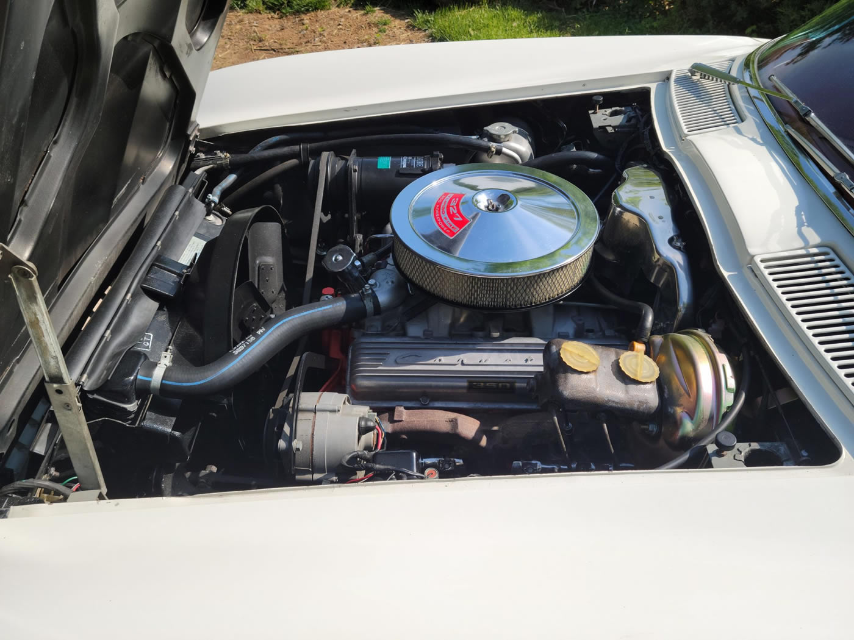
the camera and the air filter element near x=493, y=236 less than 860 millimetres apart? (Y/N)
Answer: N
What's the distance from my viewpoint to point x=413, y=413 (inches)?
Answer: 67.8 inches
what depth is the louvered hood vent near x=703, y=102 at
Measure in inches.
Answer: 77.8 inches
